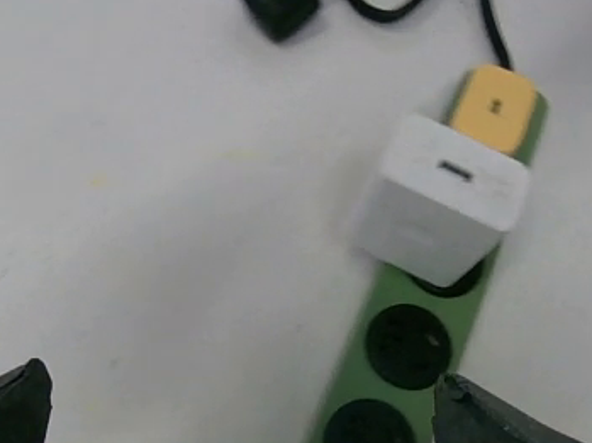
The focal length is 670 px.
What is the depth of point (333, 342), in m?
0.30
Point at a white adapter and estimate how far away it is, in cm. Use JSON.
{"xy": [445, 199], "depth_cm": 23.3}
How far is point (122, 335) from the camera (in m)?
0.29
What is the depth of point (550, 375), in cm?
30.9
